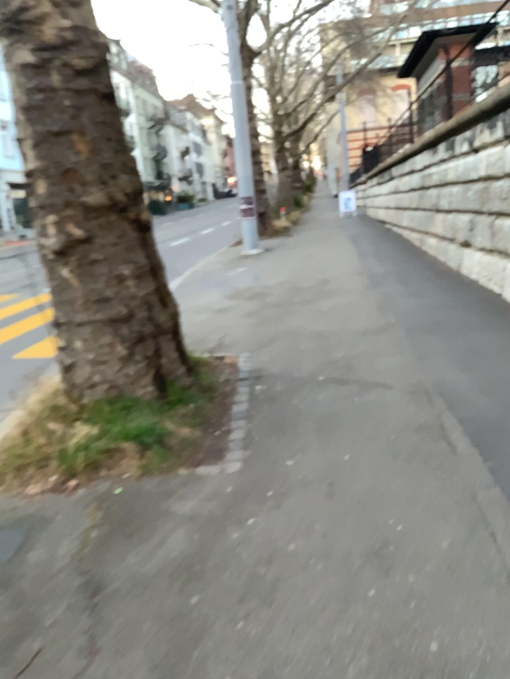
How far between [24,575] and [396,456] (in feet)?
6.33

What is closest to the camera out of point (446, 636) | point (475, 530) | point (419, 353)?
point (446, 636)

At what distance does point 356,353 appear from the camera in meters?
4.93

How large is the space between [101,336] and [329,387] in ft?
5.55

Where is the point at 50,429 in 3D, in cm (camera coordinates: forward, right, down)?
(369, -131, 63)

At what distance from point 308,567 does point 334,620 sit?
315 mm

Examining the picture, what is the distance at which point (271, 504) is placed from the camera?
2.84 meters

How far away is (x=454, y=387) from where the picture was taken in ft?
13.1

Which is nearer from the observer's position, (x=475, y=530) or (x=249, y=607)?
(x=249, y=607)

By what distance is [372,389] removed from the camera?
4.12 meters

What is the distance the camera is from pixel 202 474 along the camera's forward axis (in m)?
3.22

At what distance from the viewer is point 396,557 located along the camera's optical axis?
231 cm

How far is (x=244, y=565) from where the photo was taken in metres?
2.38

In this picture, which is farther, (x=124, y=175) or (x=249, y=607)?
(x=124, y=175)

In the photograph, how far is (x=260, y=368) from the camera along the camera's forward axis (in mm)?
4848

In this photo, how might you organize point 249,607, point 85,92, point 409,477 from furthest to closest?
1. point 85,92
2. point 409,477
3. point 249,607

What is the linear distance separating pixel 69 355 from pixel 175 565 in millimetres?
1888

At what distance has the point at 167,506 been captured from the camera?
115 inches

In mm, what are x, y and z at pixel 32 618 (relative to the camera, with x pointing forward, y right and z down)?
(2213, -858, 1107)

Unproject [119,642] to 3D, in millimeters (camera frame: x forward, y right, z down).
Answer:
(2047, -480, 1110)

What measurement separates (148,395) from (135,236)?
44.2 inches

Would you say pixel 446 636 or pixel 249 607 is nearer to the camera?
pixel 446 636

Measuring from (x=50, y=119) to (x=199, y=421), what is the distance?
2.17m
